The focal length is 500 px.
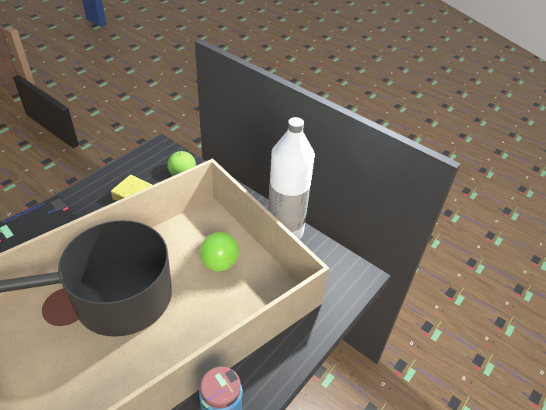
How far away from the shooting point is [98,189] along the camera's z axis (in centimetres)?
124.5

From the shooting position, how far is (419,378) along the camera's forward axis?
5.265ft

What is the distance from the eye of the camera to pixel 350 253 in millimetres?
1138

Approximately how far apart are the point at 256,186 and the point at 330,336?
658 millimetres

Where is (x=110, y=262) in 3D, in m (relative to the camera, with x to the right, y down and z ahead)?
(-0.350, 0.124, 1.072)

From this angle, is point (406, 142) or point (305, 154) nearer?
point (305, 154)

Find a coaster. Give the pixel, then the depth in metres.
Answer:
(58, 309), 0.990 metres

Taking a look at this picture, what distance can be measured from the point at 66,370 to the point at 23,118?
6.314ft

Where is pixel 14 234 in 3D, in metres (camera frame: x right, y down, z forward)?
(-0.553, 0.062, 1.066)

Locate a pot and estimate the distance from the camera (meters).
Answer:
(106, 277), 1.045 meters

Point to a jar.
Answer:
[221, 401]

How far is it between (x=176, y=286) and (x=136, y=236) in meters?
0.135

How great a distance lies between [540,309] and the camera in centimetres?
181.7

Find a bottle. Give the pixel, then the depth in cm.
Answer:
(291,178), 100.5 cm

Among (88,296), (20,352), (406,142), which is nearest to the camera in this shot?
(20,352)

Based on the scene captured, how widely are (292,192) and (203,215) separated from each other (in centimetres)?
26.9

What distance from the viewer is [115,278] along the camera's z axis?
1.045 meters

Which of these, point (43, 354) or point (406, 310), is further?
point (406, 310)

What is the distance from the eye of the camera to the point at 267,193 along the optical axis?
1.520 m

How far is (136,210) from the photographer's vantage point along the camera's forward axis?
1.095 metres

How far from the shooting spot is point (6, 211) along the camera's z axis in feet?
6.641
